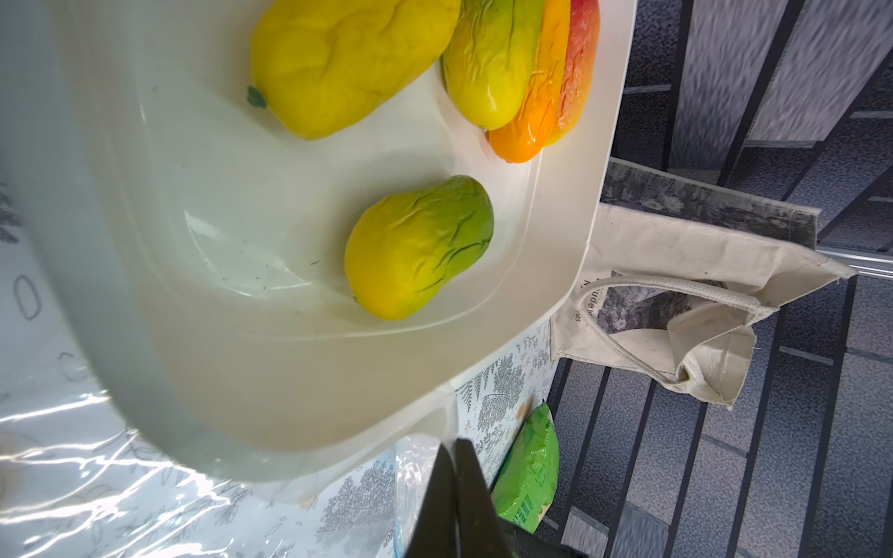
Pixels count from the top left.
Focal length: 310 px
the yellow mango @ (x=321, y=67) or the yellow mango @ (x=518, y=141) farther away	the yellow mango @ (x=518, y=141)
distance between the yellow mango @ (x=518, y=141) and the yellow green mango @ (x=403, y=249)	0.142 m
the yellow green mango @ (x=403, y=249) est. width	0.053 m
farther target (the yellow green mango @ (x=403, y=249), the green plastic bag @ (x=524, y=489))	the green plastic bag
